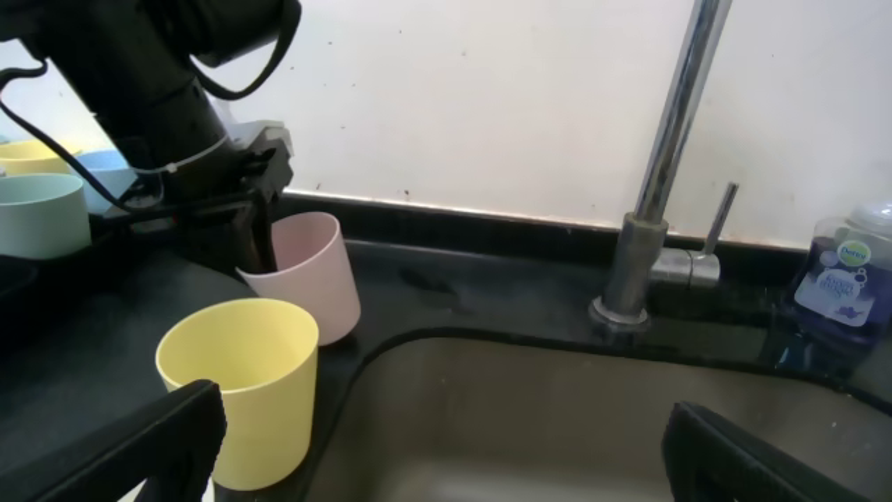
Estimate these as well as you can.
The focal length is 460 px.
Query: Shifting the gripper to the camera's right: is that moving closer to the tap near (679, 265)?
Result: Yes.
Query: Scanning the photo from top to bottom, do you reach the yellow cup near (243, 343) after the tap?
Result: Yes.
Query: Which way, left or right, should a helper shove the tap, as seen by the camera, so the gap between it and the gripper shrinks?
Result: Left.
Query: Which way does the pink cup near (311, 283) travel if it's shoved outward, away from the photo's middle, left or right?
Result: Left.
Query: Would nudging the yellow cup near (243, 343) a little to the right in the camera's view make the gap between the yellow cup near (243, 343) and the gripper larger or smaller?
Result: Smaller.
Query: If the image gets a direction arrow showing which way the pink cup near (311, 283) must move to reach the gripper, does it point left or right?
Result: Right.
